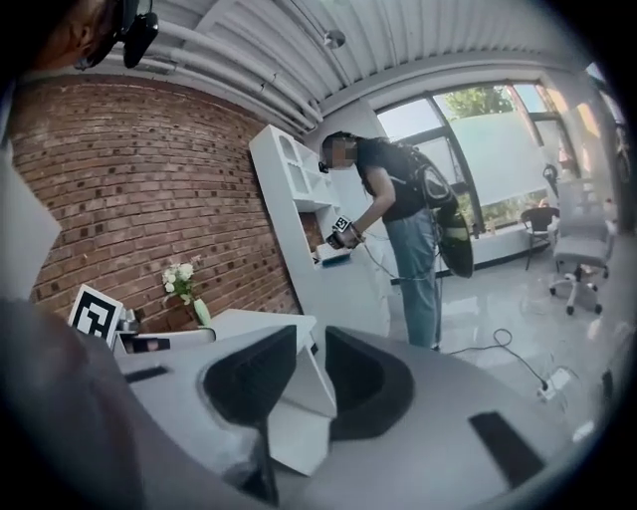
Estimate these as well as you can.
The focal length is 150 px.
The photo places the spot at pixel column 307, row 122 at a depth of 1611 mm.
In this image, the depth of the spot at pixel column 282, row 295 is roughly 1127 mm.
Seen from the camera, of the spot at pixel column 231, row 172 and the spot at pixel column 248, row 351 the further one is the spot at pixel column 231, row 172.
